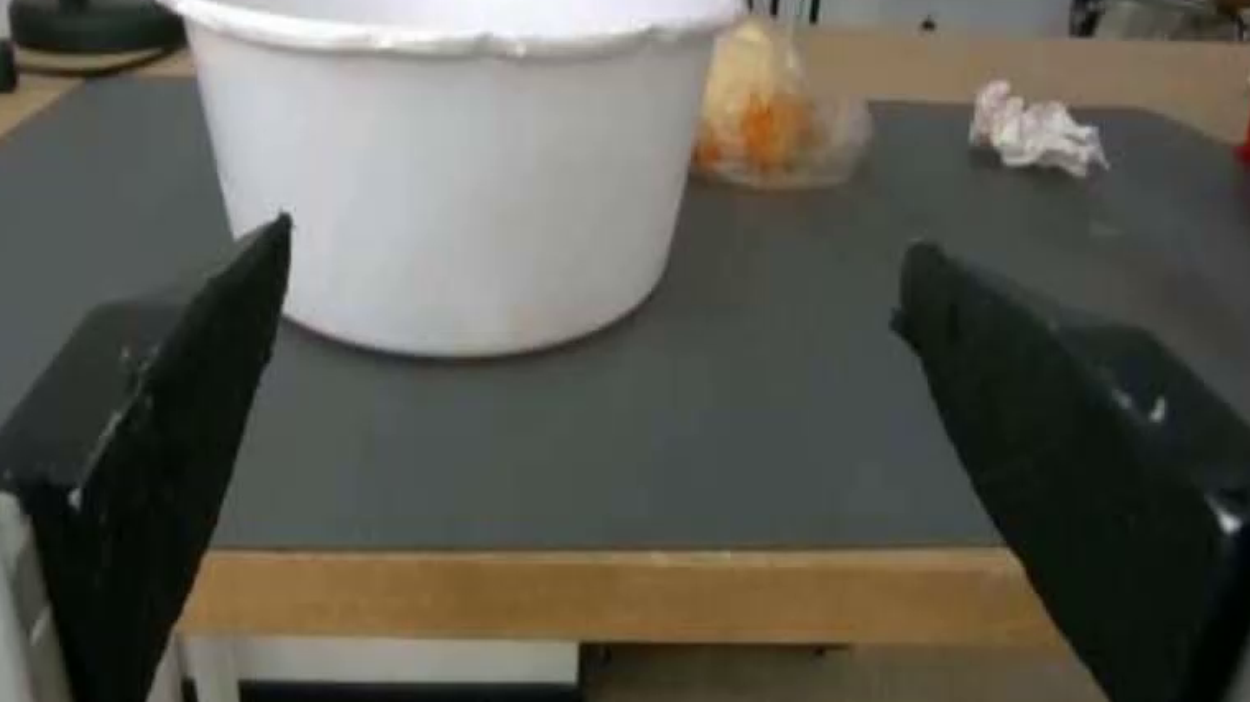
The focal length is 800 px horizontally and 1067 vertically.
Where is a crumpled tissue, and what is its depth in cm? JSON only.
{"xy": [1040, 133], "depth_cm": 46.8}
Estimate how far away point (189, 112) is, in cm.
49.4
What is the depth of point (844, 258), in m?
0.367
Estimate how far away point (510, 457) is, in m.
0.249
